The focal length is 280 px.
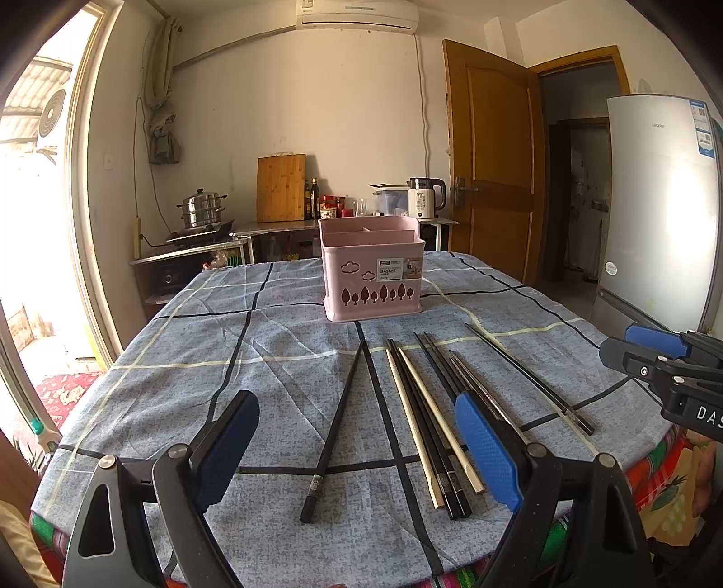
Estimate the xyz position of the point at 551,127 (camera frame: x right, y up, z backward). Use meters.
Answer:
(2.138, 2.091, -1.962)

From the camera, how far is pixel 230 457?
7.9 cm

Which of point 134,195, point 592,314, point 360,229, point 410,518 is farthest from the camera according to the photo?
point 134,195

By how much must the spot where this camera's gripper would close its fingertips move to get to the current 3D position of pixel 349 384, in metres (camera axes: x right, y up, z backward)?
(-0.009, -0.033, -0.141)

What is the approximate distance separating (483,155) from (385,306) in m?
1.510

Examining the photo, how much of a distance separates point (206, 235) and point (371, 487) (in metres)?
1.430

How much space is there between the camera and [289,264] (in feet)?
2.252

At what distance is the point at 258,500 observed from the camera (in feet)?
0.500

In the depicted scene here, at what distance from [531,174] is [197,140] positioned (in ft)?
7.369

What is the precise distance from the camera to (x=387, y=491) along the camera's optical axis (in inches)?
6.45

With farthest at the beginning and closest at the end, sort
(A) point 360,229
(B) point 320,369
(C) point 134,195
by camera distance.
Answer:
(C) point 134,195 > (A) point 360,229 > (B) point 320,369

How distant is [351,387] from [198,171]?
6.171ft

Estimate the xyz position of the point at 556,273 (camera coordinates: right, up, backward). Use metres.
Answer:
(2.408, 0.522, -2.716)

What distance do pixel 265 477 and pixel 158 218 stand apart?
1873 mm

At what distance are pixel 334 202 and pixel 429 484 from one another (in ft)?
5.597

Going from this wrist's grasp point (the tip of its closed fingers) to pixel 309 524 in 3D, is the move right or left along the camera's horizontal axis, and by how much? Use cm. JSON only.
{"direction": "left", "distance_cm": 3.1}

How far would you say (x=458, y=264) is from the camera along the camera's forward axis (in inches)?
26.61

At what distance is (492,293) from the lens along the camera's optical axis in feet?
1.577

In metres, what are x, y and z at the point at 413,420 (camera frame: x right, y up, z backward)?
(0.047, -0.088, -0.223)

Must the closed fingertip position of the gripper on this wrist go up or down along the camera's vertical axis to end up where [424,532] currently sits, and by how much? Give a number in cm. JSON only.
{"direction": "down", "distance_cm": 10.0}

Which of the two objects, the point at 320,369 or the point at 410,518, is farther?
the point at 320,369

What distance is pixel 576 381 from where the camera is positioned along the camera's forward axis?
0.241m

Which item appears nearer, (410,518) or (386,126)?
(410,518)

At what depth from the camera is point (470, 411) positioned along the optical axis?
98mm

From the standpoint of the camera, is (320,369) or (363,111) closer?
(320,369)

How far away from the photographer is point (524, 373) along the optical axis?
0.879 ft

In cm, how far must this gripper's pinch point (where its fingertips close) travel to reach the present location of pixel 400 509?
9.8
